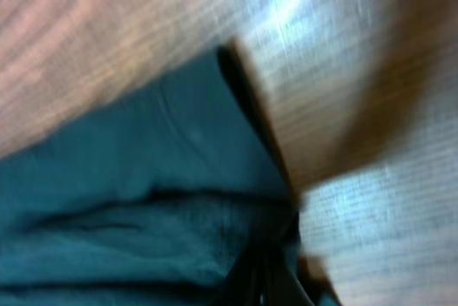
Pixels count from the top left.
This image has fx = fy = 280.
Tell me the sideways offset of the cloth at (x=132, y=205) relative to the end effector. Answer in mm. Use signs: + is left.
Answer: 58
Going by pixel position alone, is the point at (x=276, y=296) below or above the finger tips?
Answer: below
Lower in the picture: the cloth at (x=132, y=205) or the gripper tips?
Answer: the gripper tips
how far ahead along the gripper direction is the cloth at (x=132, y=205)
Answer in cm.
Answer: 3.4
